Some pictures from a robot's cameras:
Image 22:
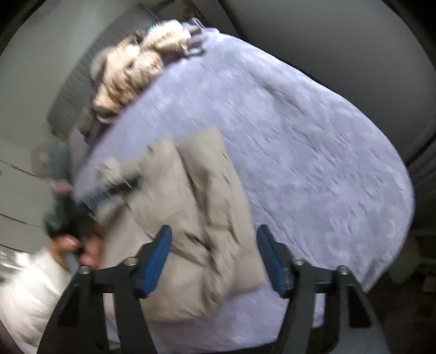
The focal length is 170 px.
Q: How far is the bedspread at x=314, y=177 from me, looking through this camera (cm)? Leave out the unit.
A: 16.9
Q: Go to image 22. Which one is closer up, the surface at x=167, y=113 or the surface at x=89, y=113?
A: surface at x=167, y=113
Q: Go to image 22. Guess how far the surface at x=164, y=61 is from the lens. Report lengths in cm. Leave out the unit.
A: 49.1
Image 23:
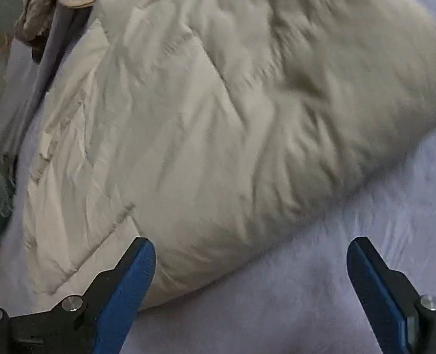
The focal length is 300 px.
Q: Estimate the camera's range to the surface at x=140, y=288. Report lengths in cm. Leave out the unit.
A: 10.1
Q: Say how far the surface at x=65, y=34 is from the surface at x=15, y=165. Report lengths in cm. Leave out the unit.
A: 47.8
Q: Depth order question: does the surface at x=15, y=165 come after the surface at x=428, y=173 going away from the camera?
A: Yep.
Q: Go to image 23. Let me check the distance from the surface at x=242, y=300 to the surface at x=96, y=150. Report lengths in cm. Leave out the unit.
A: 14.7
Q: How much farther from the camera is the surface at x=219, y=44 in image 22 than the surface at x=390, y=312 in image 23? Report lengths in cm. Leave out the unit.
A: 26.4
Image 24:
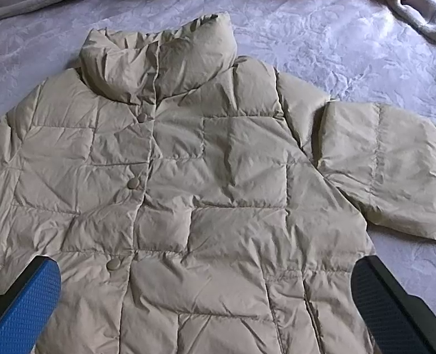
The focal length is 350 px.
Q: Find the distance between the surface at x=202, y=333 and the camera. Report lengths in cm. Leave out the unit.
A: 27.9
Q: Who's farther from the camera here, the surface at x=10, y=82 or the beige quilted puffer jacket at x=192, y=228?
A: surface at x=10, y=82
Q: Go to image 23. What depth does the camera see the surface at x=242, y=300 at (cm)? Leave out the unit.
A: 17.7
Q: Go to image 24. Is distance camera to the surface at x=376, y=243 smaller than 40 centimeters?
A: Yep.
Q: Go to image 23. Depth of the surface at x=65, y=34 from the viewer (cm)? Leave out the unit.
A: 51.9
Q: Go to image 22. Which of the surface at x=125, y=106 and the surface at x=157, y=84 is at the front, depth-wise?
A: surface at x=157, y=84
